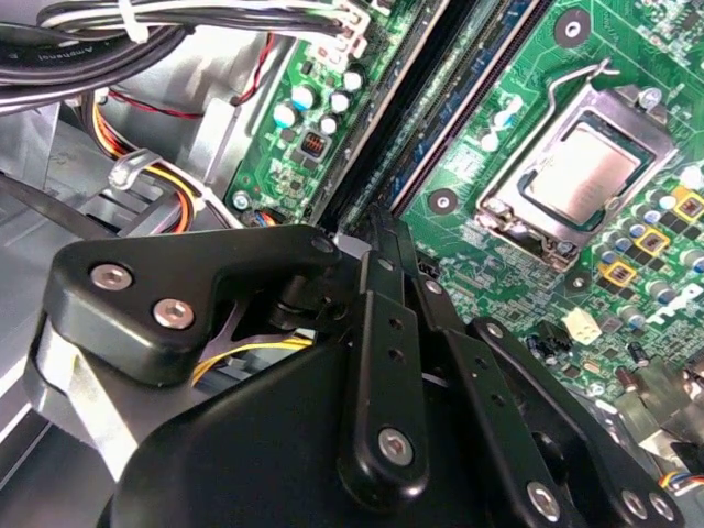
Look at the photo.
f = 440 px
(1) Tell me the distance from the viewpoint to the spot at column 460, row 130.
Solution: about 17cm
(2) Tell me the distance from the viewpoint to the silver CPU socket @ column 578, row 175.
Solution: about 17cm
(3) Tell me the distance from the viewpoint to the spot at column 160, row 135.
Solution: about 19cm
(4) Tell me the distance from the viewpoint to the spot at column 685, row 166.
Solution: about 17cm
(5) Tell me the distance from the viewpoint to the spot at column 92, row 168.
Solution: about 16cm
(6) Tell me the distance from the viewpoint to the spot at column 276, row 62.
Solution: about 17cm
